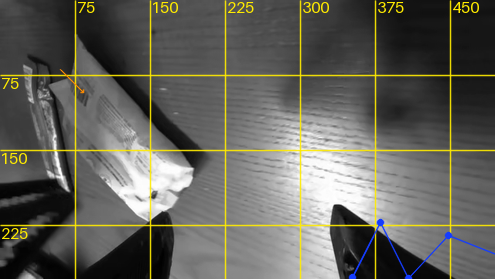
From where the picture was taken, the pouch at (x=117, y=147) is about 17.9 centimeters away.
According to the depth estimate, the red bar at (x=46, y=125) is 24.6 centimeters from the camera.
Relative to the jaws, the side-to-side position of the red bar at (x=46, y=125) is 19.8 centimeters left.
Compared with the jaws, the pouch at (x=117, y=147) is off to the left.
